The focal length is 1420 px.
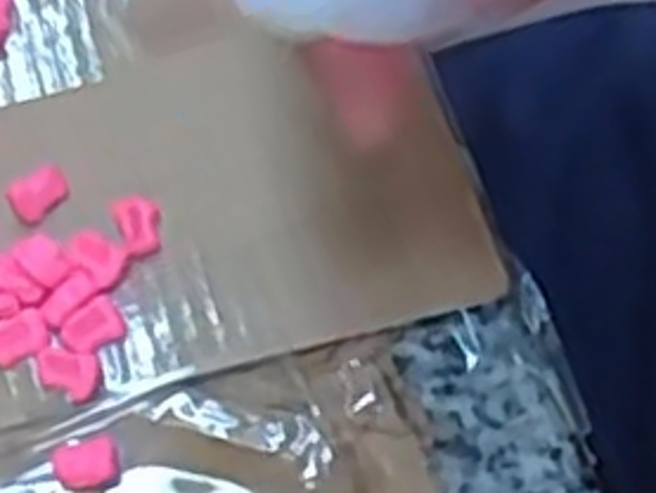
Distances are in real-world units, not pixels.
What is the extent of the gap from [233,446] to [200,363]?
17mm

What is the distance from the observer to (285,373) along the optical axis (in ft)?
0.88

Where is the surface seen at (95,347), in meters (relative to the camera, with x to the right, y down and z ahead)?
(-0.044, 0.019, 0.264)

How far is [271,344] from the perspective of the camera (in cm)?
26.9

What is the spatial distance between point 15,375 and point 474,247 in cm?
9.1

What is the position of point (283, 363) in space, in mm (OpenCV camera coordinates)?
(-9, 22, 269)

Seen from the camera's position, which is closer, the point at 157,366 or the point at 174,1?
the point at 157,366

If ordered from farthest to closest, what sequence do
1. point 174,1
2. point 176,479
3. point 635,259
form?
point 635,259, point 174,1, point 176,479

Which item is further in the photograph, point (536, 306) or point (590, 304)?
point (590, 304)

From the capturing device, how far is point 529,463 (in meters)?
0.27

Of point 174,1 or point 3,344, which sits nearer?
point 3,344

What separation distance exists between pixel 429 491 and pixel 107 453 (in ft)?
0.20

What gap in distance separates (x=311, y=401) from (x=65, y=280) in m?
0.05

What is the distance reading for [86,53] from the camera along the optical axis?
29.7 centimetres

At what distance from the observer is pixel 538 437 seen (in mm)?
272

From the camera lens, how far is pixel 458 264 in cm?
27.4

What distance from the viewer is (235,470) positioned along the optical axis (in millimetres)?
262

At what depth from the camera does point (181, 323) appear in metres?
0.27

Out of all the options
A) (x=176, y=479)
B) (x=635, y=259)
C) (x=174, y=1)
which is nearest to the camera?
(x=176, y=479)

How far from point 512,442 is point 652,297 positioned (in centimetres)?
18.2

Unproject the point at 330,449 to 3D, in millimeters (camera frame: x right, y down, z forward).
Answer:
(0, 38, 264)

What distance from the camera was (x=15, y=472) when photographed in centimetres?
26.0
